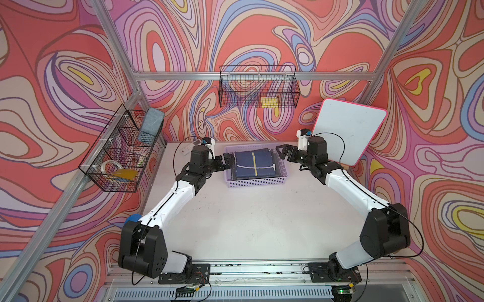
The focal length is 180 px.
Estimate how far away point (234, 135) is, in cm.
122.7
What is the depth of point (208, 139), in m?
0.742
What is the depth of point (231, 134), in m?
1.215
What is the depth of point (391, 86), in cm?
83.2
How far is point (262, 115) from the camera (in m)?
1.121
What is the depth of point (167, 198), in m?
0.514
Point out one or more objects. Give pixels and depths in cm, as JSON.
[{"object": "grey blue sponge block", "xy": [153, 119], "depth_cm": 82.2}]
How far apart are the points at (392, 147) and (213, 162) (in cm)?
79.6
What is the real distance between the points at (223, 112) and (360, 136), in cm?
73.6
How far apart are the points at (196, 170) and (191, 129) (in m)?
0.623
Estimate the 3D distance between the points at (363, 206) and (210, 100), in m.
0.879
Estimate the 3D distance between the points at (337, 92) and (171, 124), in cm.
99.2
